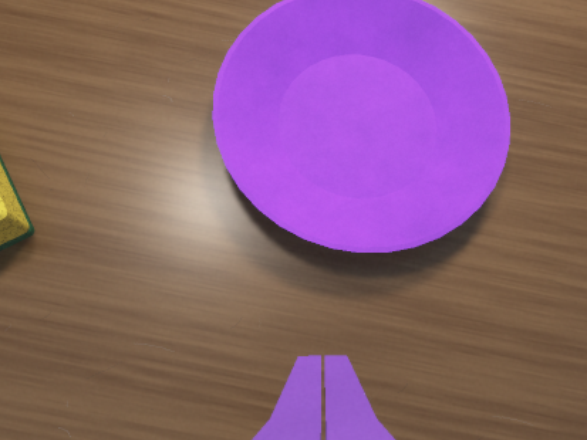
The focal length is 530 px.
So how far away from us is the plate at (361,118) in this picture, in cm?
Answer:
Looks like 33.0 cm.
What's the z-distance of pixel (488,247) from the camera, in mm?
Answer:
About 313 mm.
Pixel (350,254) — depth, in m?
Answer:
Looks like 0.308 m.
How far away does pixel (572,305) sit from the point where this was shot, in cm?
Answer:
It's roughly 30.4 cm from the lens.
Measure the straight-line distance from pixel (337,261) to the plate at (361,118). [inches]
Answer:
Best guess: 3.6 in.
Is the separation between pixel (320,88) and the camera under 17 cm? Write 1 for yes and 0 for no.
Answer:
0
